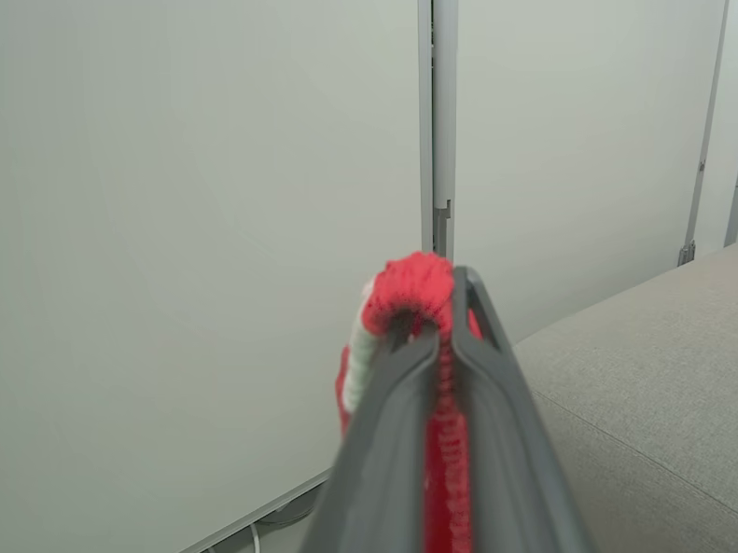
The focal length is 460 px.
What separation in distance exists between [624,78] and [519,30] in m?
0.38

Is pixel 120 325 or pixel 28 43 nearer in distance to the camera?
pixel 28 43

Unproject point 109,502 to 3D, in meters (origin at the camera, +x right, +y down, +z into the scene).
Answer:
(-0.320, 0.283, 0.643)

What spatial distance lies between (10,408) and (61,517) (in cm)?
15.9

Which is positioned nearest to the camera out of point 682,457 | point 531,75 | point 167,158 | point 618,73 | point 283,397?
point 682,457

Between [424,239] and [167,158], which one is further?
[424,239]

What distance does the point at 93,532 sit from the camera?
0.64 m

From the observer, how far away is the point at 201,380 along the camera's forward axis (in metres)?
0.66

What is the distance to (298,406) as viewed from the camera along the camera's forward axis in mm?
757

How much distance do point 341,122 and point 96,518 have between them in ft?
1.97

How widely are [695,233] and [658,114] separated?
497mm

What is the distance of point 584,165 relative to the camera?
969 millimetres

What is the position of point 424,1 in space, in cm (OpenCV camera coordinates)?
(8.2, -41.9, 66.6)

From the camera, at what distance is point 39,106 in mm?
491

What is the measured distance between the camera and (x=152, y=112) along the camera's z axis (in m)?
0.54

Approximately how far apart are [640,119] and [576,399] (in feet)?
2.86

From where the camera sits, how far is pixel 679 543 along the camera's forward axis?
378 mm

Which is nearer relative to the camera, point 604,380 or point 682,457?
point 682,457

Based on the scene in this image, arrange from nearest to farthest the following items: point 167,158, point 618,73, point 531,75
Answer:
point 167,158, point 531,75, point 618,73

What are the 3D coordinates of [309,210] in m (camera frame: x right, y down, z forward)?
(-0.081, -0.094, 0.671)

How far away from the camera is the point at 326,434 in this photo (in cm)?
80.2

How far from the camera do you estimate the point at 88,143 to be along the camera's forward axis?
1.707 ft

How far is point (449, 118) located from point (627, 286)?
33.37 inches
